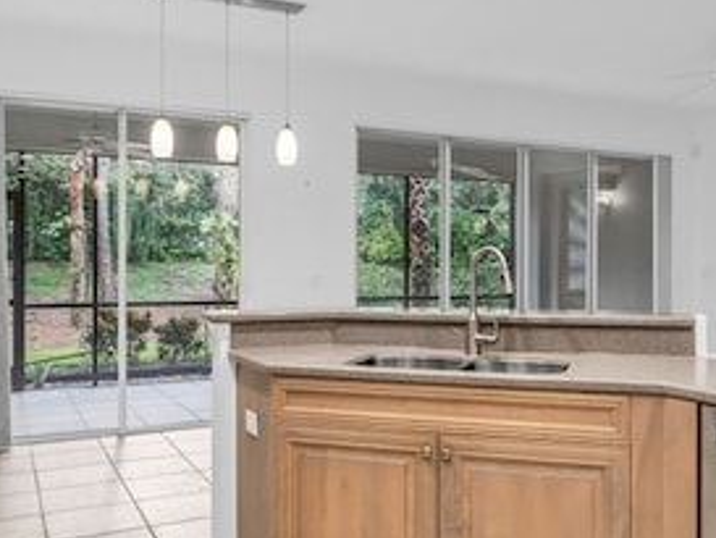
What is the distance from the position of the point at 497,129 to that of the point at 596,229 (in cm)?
167

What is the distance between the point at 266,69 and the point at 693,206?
4.90 meters

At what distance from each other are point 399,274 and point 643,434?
189 inches

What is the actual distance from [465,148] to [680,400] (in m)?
5.26

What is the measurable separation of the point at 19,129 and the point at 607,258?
564 centimetres

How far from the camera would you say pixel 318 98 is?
251 inches

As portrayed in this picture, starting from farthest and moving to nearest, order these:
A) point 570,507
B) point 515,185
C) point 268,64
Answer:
point 515,185, point 268,64, point 570,507

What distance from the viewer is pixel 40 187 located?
6174 mm

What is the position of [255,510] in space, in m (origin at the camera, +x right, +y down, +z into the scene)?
(-0.37, 0.90, 2.96)

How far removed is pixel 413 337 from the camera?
330 centimetres

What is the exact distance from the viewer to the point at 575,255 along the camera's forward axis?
7997 mm

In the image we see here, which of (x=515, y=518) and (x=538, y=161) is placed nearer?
(x=515, y=518)

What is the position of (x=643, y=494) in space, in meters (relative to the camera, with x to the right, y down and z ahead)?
(0.85, 0.66, 2.29)

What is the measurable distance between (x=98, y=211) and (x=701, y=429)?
192 inches

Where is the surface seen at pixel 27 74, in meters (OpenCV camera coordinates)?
(-2.21, -1.30, 5.43)

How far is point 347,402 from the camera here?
2.65 m

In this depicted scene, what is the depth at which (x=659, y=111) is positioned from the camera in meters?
8.13

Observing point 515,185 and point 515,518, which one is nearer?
point 515,518

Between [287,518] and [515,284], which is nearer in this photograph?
[287,518]

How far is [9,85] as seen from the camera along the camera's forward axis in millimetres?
5381

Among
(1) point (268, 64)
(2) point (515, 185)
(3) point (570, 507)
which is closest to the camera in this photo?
(3) point (570, 507)

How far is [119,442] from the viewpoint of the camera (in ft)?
18.3

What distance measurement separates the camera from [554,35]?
5526 millimetres
